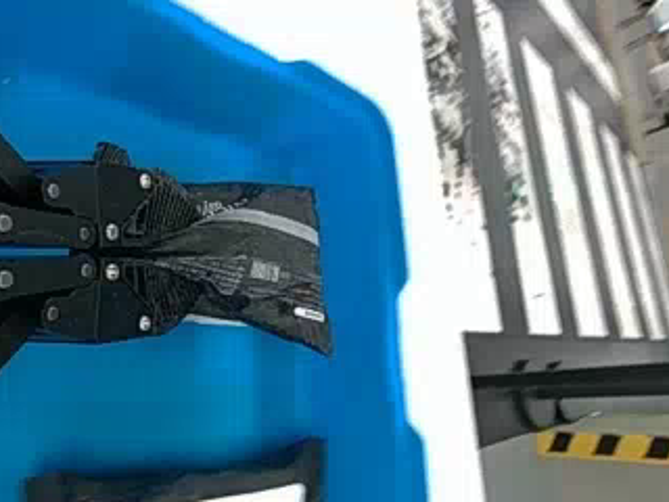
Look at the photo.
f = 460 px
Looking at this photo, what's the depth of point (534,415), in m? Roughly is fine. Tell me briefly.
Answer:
Point (534,415) sits 2.03 meters from the camera.
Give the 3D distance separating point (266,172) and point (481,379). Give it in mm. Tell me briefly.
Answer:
Straight-line distance, point (266,172) to point (481,379): 1355 millimeters.
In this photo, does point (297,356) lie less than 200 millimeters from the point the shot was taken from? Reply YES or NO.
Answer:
NO.
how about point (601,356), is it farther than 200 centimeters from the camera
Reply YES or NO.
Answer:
YES.
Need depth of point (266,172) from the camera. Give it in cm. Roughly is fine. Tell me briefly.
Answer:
From where the picture was taken, point (266,172) is about 31 centimeters away.
